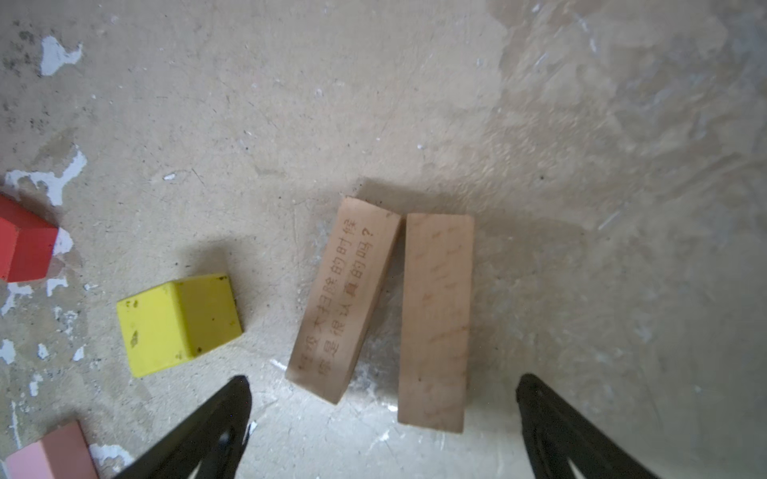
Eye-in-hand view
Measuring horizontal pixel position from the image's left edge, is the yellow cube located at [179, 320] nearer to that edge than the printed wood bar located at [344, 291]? Yes
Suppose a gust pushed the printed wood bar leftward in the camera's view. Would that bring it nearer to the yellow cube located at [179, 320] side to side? Yes
